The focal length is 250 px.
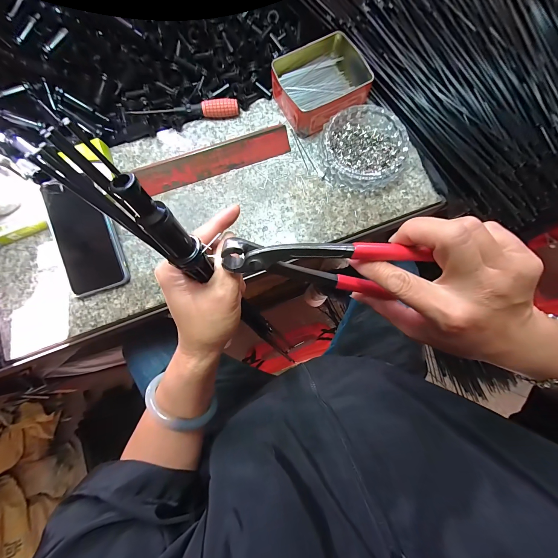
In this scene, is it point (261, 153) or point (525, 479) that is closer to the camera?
point (525, 479)

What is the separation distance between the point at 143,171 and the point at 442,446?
462 mm

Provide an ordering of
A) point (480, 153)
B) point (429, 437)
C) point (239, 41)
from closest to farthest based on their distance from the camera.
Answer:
1. point (429, 437)
2. point (480, 153)
3. point (239, 41)

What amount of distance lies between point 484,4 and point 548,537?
586 millimetres

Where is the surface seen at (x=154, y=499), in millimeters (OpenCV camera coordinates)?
(-112, 199, 227)

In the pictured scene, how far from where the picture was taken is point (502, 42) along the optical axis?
0.347 metres

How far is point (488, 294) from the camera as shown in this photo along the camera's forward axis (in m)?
0.154

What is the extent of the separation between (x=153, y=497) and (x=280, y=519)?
12.6 cm

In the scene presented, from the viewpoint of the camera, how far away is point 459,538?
15.9cm

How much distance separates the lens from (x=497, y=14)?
1.136 ft

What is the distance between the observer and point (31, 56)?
14.05 inches

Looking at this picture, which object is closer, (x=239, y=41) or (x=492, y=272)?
(x=492, y=272)

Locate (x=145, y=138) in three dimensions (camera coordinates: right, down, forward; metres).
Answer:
(-0.206, -0.217, 0.390)

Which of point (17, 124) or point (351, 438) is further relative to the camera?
point (17, 124)

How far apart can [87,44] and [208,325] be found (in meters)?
0.459

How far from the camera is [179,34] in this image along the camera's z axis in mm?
380

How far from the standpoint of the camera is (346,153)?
367 mm

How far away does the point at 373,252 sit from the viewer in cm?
18.2

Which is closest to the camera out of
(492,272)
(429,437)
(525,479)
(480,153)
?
(492,272)

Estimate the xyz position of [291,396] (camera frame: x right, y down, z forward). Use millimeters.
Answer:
(19, 169, 361)

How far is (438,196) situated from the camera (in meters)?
0.369

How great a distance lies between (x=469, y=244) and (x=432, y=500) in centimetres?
18.2
